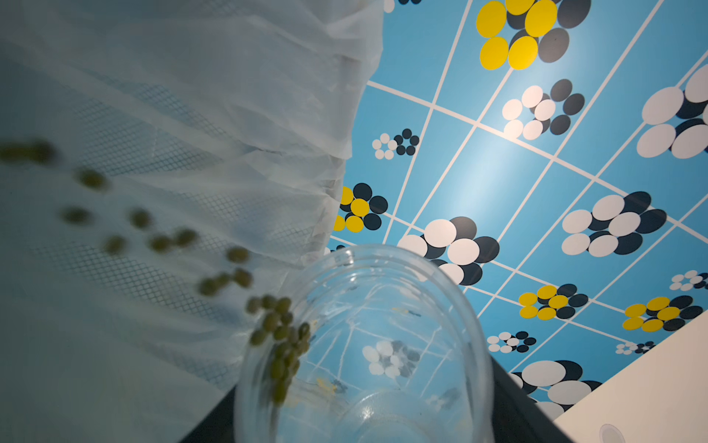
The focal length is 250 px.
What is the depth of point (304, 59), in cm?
10.9
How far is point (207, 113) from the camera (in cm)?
14.2
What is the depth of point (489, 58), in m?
0.310
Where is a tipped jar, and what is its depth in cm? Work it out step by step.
Pixel: (363, 345)
Edge pixels: (264, 343), (485, 343)
Span in the image = 485 - 264 = 221 px
Physical span: about 6.9 cm
Distance from the camera = focal length * physical span / span in the image = 250 * 6.9 / 221 = 7.8 cm
